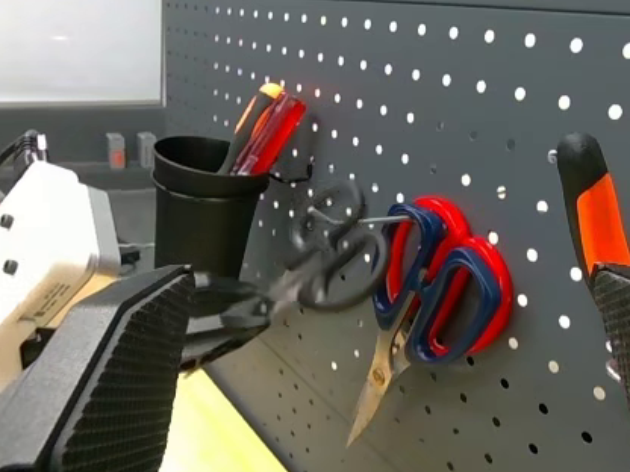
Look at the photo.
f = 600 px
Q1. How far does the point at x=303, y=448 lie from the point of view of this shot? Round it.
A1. around 0.50 m

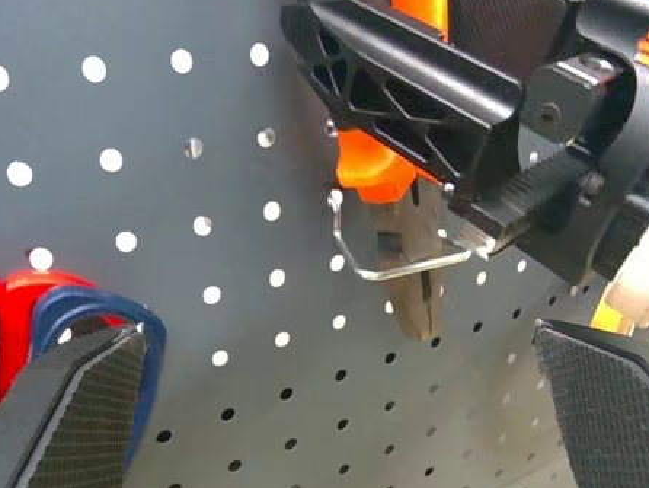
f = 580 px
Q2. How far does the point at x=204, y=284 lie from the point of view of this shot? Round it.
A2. around 0.17 m

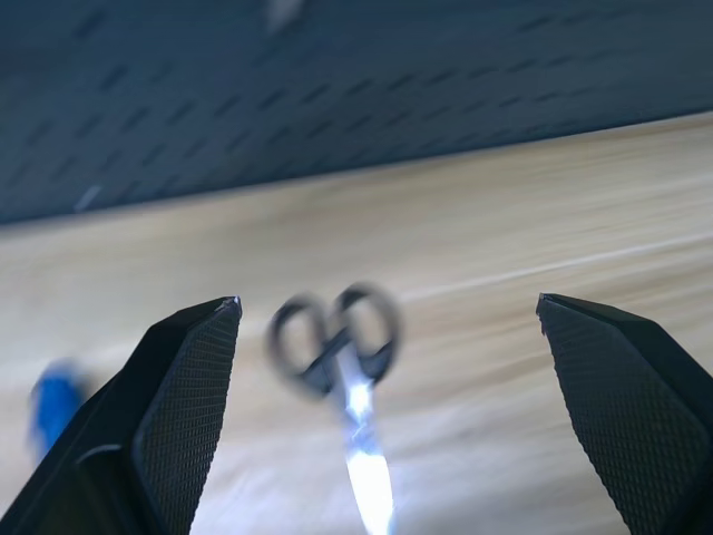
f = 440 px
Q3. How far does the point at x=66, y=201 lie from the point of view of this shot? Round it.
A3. around 0.28 m

